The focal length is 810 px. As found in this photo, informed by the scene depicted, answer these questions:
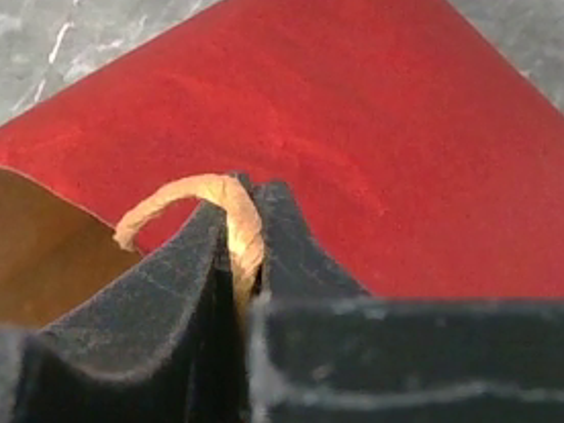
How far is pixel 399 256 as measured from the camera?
0.998 feet

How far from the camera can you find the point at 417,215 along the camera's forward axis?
31.6cm

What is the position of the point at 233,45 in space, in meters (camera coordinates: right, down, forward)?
(-0.021, -0.071, 0.339)

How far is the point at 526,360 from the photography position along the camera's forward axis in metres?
0.04

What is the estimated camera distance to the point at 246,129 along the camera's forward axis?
12.47 inches

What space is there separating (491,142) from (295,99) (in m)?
0.09

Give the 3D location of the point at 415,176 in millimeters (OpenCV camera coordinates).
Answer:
(54, -14, 326)

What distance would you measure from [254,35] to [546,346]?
318 mm

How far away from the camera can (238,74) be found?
33.2cm

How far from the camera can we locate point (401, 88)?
35.1 centimetres

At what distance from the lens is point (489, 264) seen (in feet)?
1.04

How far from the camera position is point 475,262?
0.32 metres

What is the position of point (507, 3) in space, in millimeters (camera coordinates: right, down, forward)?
(141, -130, 488)

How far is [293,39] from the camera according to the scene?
0.35 metres
